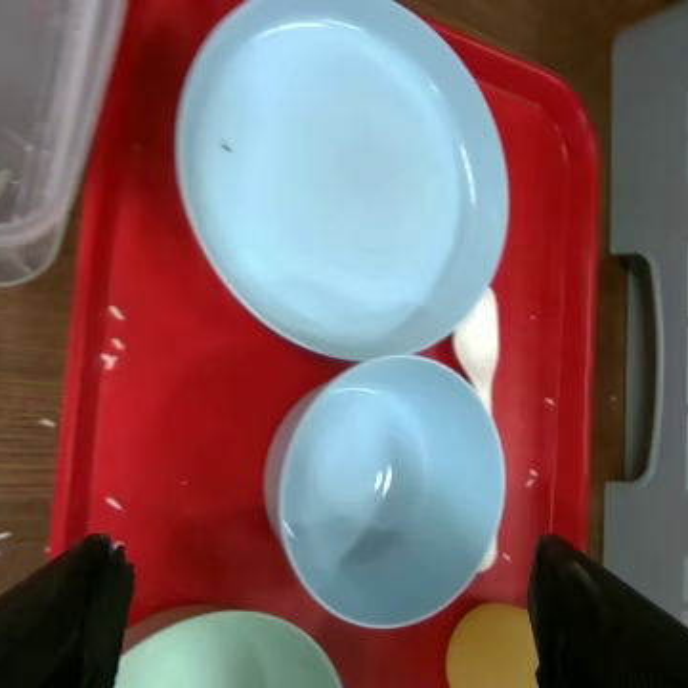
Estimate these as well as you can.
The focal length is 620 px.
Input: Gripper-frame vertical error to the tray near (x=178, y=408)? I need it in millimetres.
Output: 74 millimeters down
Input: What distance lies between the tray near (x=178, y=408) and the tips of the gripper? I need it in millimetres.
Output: Roughly 192 millimeters
